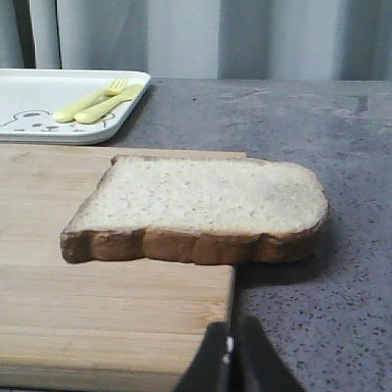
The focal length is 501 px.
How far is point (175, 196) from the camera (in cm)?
28.6
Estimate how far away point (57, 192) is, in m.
0.328
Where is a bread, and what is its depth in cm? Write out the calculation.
Location: (202, 210)
Endpoints: (79, 209), (328, 213)
Size in pixels = sqrt((328 - 79)^2 + (213 - 209)^2) = 249 px
True size ≈ 13.4 cm
Depth = focal length * true size / size in pixels = 501 * 13.4 / 249 = 27.0 cm
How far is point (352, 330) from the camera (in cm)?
23.4
